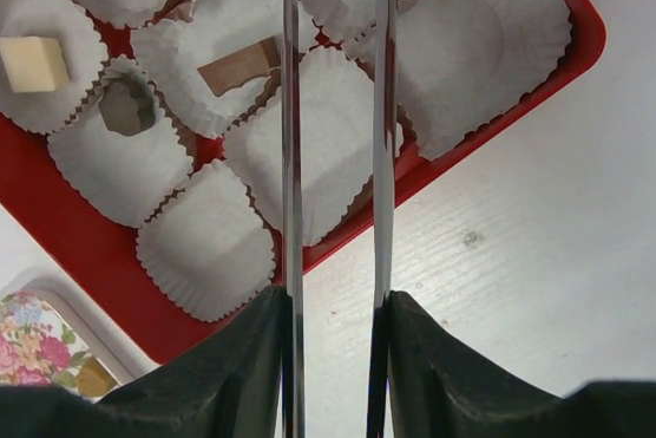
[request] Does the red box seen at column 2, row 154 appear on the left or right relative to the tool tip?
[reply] left
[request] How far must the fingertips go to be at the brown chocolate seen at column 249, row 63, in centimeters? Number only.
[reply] 13.8
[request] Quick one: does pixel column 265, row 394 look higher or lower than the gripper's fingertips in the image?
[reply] lower
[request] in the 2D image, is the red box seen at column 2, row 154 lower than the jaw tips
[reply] no
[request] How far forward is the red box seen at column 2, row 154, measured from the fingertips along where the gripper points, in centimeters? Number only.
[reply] 11.5
